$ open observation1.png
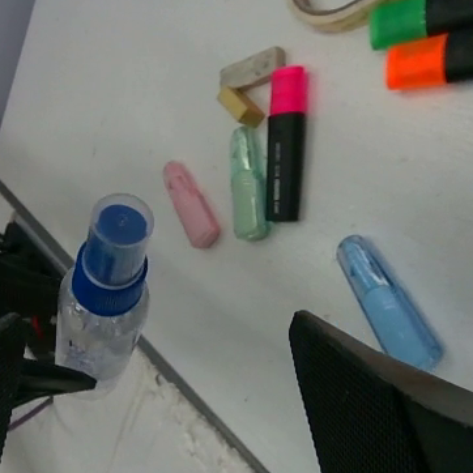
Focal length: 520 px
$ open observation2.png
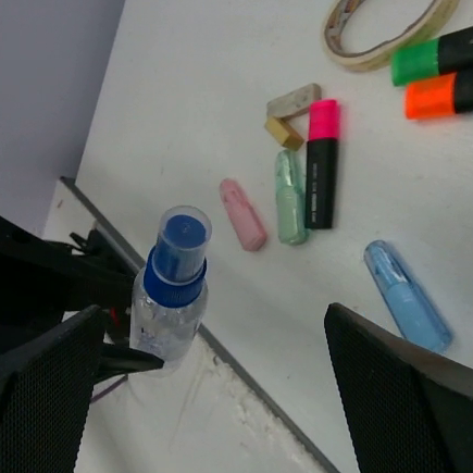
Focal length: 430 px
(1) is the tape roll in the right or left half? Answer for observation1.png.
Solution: right
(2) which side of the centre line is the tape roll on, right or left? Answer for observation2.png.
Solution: right
